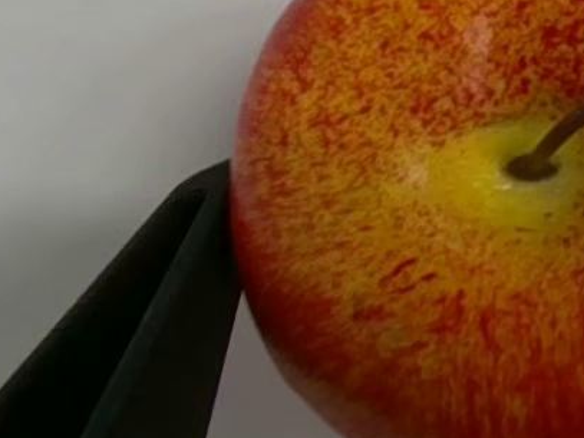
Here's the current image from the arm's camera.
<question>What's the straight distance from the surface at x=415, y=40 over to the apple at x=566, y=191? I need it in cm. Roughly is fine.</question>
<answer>2 centimetres</answer>
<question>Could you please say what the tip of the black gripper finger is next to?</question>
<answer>The left side of the apple</answer>
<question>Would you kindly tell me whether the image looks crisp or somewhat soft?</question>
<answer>Somewhat soft</answer>
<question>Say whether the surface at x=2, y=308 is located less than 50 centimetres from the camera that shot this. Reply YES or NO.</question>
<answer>YES</answer>
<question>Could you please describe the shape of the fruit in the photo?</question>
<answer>The fruit is round, with a dip around its stem.</answer>
